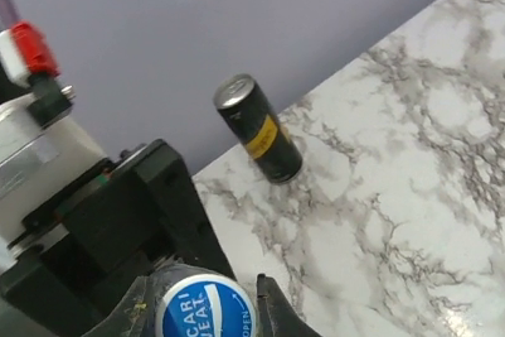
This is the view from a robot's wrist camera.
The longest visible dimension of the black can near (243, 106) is 151 mm.
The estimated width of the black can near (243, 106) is 51 mm.
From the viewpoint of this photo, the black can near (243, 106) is 556 mm away.
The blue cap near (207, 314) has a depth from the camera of 111 mm.
